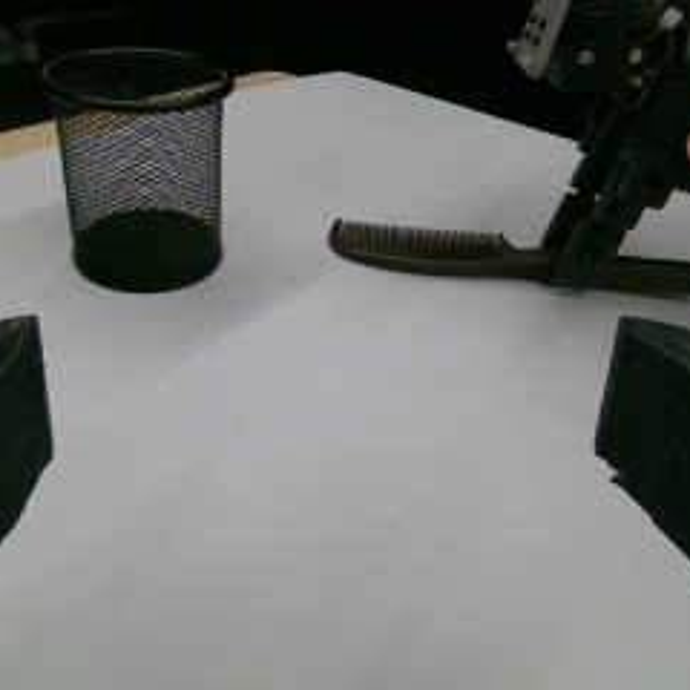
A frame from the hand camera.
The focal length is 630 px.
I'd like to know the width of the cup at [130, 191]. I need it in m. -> I'd say 0.074 meters.
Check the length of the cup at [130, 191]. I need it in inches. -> Approximately 5.1 inches.
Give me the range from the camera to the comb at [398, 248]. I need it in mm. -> The depth is 371 millimeters.
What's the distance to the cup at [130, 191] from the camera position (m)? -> 0.291 meters from the camera.
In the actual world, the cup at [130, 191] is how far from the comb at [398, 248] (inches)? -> That's roughly 6.3 inches.
